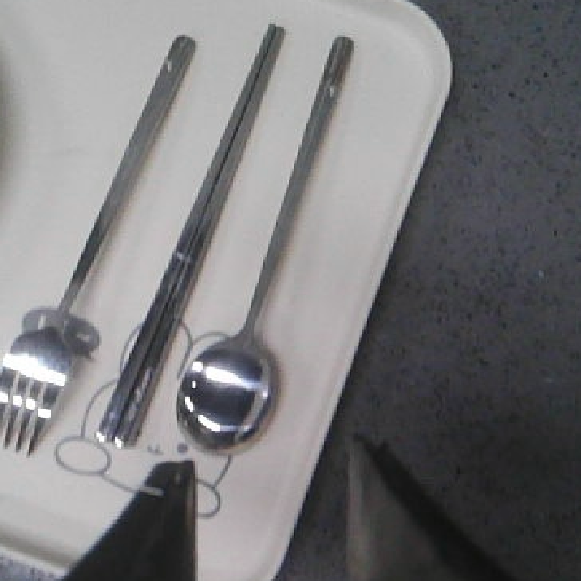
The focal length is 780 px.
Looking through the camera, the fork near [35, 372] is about 12 inches away.
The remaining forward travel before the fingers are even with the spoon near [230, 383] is 7 inches.
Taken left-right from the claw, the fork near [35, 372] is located 4 inches left.
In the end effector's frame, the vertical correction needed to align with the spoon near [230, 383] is 3 inches down.
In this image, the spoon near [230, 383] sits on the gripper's left.
